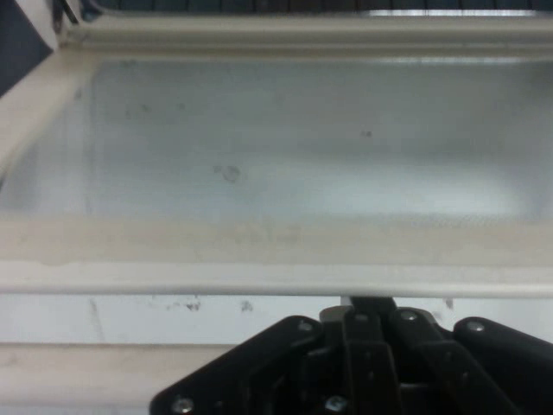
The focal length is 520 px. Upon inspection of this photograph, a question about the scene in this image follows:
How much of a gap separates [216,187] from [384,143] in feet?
0.385

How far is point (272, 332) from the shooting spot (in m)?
0.129

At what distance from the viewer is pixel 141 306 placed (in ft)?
1.088

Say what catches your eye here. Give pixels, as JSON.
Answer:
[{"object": "handle bar", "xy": [258, 277]}]

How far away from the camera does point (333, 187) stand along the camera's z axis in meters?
0.346

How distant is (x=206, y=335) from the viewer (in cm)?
32.7

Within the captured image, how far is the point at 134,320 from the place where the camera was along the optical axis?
0.330 metres

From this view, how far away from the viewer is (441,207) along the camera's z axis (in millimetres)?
347

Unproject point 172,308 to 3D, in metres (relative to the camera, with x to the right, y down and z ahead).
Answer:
(-0.066, 0.064, 0.331)

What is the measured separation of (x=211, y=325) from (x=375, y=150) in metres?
0.158

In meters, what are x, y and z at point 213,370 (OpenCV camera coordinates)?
(-0.013, 0.035, 0.112)

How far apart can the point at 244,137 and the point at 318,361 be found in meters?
0.248

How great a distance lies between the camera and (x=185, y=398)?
0.336 ft

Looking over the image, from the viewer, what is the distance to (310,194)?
34.5 centimetres
